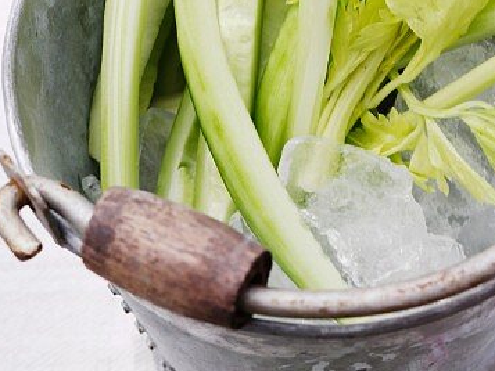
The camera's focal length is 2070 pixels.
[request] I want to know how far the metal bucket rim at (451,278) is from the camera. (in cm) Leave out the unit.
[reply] 62.9
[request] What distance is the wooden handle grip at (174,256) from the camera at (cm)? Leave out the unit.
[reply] 61.5
